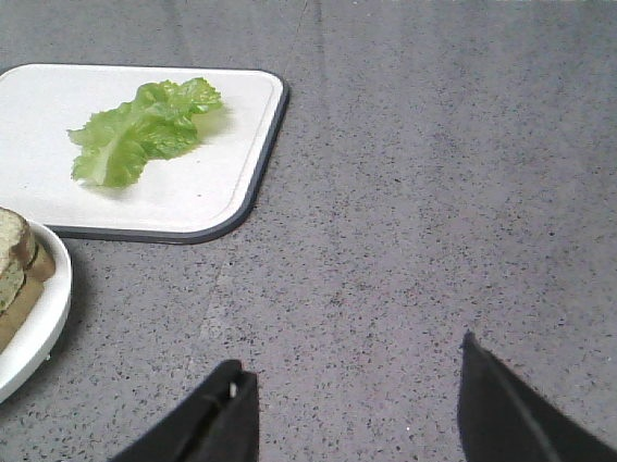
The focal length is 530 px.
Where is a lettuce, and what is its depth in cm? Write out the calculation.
Position in the image: (142, 130)
Endpoints: (72, 173), (215, 89)
Apparent span = sqrt((215 - 72)^2 + (173 - 89)^2) = 166 px
Physical span: about 14.4 cm
Distance = focal length * physical span / apparent span = 530 * 14.4 / 166 = 46.0 cm
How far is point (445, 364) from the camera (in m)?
0.322
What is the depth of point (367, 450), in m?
0.288
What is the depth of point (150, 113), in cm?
46.0
